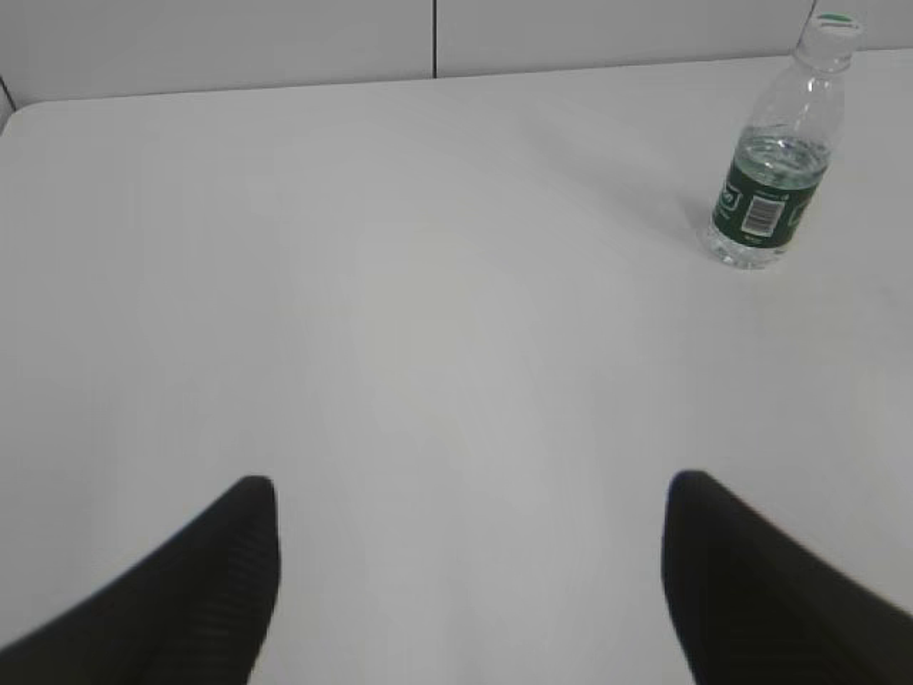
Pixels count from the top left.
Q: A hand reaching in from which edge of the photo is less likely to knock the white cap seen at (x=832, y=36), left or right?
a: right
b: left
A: b
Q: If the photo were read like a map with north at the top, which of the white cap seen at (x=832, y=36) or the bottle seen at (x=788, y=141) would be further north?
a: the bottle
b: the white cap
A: b
